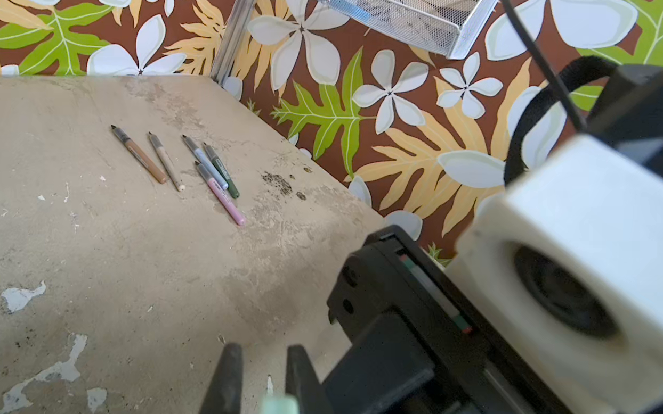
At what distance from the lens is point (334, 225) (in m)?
0.586

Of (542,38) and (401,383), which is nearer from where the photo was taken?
(401,383)

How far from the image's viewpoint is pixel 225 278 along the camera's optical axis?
0.383 m

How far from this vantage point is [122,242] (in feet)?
1.106

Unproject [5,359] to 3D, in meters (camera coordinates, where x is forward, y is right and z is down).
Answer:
(0.220, -0.224, 0.100)

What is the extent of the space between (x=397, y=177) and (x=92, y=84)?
0.577 meters

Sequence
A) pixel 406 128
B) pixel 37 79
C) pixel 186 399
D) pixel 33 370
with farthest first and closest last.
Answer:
pixel 406 128
pixel 37 79
pixel 186 399
pixel 33 370

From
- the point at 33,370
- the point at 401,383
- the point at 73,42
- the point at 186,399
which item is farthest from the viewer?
the point at 73,42

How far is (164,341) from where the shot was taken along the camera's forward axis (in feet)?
0.973

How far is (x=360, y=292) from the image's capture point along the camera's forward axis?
147 mm

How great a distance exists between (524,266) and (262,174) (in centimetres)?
52.7

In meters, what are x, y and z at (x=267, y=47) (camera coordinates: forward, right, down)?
(0.784, -0.149, -0.345)

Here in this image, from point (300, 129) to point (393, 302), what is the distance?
0.708 meters

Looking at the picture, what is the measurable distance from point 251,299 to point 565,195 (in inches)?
13.95

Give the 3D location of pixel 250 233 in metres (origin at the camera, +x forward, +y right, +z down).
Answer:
(0.457, -0.108, 0.032)

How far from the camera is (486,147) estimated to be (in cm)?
66.9

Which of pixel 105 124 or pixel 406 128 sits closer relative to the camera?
pixel 105 124

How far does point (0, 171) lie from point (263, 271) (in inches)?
11.72

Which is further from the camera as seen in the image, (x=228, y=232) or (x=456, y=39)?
(x=456, y=39)

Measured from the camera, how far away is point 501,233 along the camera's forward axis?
0.071m

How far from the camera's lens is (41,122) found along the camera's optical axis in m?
0.384

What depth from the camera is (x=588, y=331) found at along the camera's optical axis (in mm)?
73

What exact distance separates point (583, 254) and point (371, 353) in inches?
2.89
